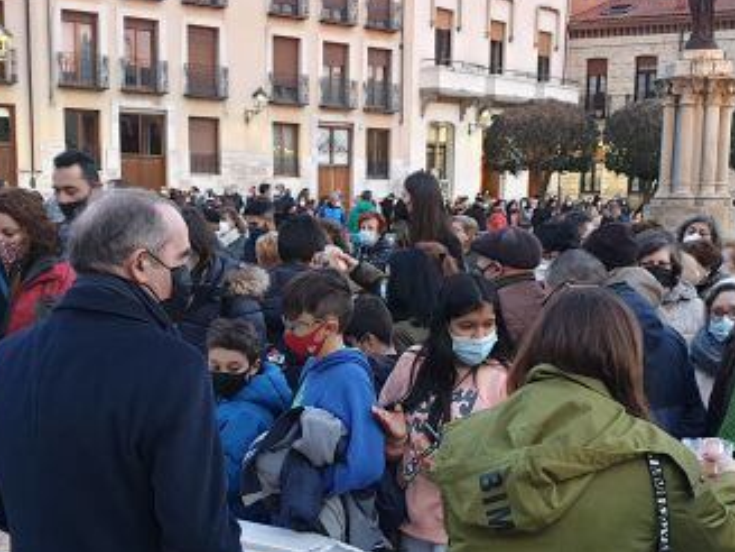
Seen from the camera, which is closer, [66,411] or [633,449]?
[633,449]

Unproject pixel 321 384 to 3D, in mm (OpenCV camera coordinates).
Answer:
(-152, 363, 3453)

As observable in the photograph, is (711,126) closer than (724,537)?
No

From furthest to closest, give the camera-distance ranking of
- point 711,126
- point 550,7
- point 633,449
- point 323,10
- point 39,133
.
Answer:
1. point 550,7
2. point 323,10
3. point 39,133
4. point 711,126
5. point 633,449

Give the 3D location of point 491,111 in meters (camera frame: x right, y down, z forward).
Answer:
(4.45, -5.84, 37.65)

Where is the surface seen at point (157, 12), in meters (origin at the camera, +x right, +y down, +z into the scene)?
(-5.77, -7.22, 29.53)

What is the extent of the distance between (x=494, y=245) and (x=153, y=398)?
113 inches

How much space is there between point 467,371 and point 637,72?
4070 cm

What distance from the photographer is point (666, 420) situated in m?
3.84

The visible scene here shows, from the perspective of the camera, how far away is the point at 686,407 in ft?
12.9

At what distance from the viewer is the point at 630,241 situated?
5157 millimetres

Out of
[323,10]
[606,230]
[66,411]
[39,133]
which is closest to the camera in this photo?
[66,411]

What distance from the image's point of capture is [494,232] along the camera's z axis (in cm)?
488

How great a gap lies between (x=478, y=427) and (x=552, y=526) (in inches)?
9.4

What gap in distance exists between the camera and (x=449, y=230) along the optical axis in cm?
651

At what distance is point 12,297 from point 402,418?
1833 millimetres

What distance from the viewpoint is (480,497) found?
5.92ft

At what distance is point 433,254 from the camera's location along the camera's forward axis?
595 cm

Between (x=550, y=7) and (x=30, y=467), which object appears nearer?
(x=30, y=467)

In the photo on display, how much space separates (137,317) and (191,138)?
94.5 feet

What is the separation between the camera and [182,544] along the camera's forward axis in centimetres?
210

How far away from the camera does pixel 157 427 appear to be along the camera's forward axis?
6.88ft

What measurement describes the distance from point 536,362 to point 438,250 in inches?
158
